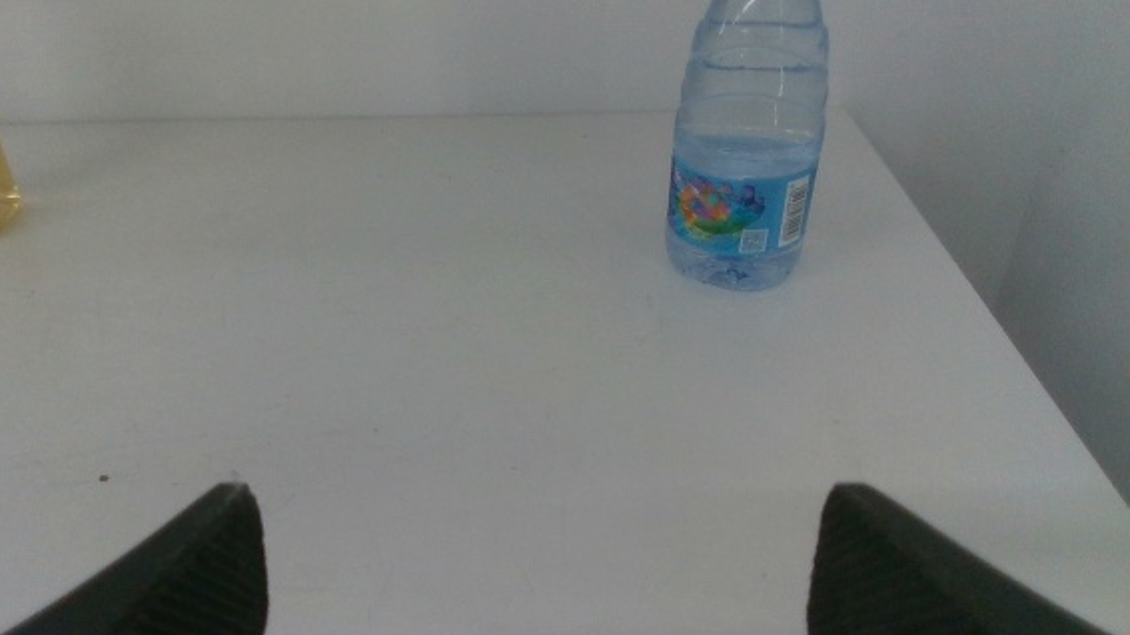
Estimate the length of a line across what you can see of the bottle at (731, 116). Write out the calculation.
Real size ≈ 6.3 cm
Edge pixels: (678, 112), (823, 125)
Apparent size = √((823 − 678)² + (125 − 112)²) = 146 px
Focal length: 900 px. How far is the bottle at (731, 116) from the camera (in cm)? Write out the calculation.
Depth = focal length × real size ÷ apparent size = 900 × 6.3 ÷ 146 = 38.8 cm
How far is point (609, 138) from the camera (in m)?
0.585
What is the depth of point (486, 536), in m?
0.318
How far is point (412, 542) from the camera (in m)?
0.317
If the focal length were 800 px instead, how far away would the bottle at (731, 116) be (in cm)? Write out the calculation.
Depth = focal length × real size ÷ apparent size = 800 × 6.3 ÷ 146 = 34.5 cm
